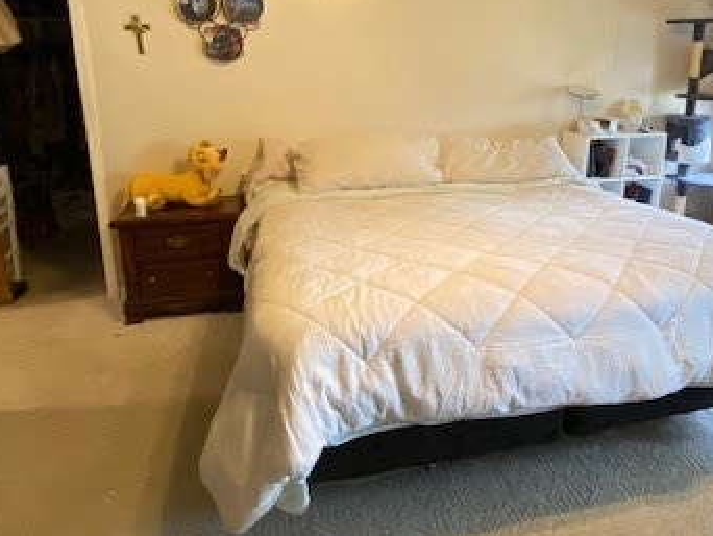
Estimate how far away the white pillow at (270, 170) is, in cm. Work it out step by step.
Opposite edges: (288, 142), (244, 201)
Real size ≈ 39.8 cm
Apparent size = √((288 − 244)² + (201 − 142)²) = 74 px
Focal length ≈ 580 px
Depth = focal length × real size ÷ apparent size = 580 × 39.8 ÷ 74 = 311.9 cm
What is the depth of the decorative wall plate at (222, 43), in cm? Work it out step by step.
Opposite edges: (200, 43), (245, 43)
Real size ≈ 24.3 cm
Apparent size = 245 − 200 = 45 px
Depth = focal length × real size ÷ apparent size = 580 × 24.3 ÷ 45 = 313.2 cm
